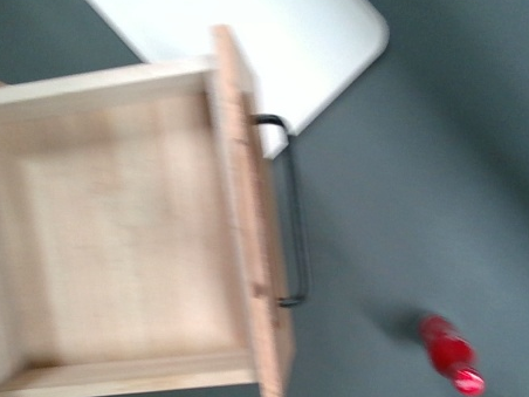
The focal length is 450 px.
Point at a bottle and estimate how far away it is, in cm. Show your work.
Location: (453, 356)
Edge pixels: (436, 370), (468, 342)
Apparent size = √((468 − 436)² + (370 − 342)²) = 43 px
True size ≈ 5.2 cm
Depth = focal length × true size / apparent size = 450 × 5.2 / 43 = 54.4 cm
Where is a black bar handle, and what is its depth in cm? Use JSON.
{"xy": [270, 120], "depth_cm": 38.2}
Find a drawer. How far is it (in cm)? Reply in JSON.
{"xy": [96, 231], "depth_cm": 47.4}
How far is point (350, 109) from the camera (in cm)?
62.3
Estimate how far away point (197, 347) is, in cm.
47.8
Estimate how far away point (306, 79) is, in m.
0.623
